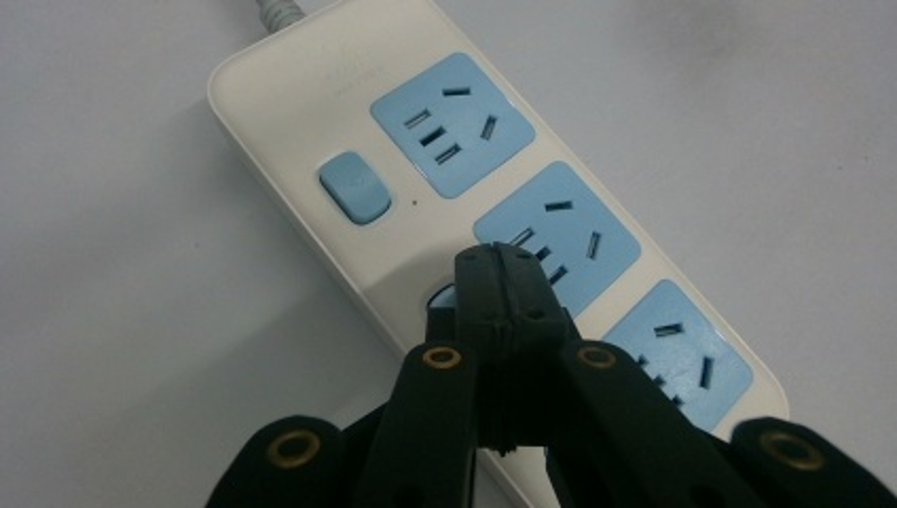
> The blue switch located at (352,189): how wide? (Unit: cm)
It measures about 1.2 centimeters.
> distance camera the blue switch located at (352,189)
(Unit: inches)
The blue switch located at (352,189) sits about 4.4 inches away.
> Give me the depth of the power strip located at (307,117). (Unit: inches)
About 4.6 inches from the camera.
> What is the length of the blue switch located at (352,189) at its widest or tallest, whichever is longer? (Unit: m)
close to 0.018 meters
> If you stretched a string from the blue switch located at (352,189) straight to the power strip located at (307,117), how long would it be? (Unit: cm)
My estimate is 2.3 centimeters.
